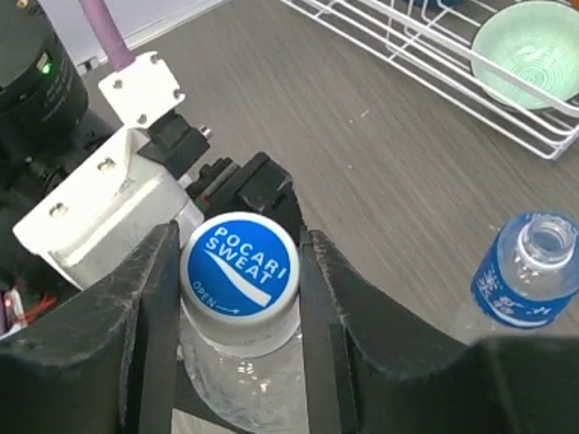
Before I do anything, I need to know how wide the cap is. Give it in m. No need to be exact. 0.02 m
Estimate the physical length of the cap from the picture. Give it in m. No need to be exact. 0.03 m
Please report the distance between the lens and the bottle at pixel (532, 269). Give it in m. No need to be exact. 0.36 m
